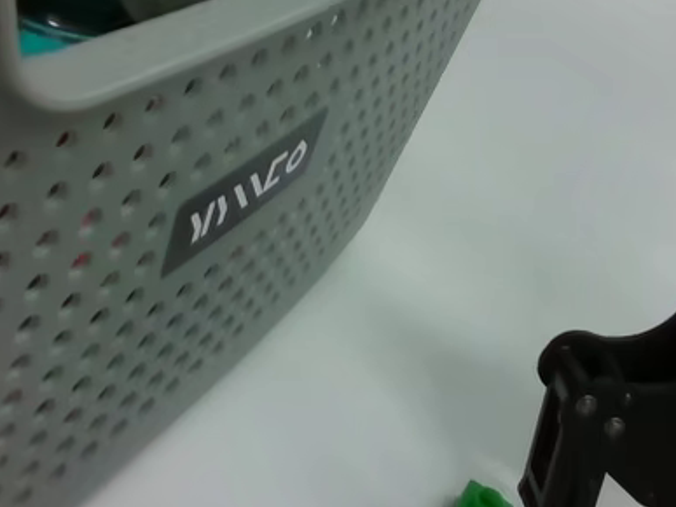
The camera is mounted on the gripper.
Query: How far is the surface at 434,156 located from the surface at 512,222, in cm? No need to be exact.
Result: 5 centimeters
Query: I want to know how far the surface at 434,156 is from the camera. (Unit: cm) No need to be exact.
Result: 46 centimeters
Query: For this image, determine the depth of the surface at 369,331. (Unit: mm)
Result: 367 millimeters
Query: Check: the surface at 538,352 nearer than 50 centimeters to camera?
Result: Yes
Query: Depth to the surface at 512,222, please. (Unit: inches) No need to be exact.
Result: 18 inches
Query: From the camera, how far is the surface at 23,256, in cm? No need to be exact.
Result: 17 centimeters
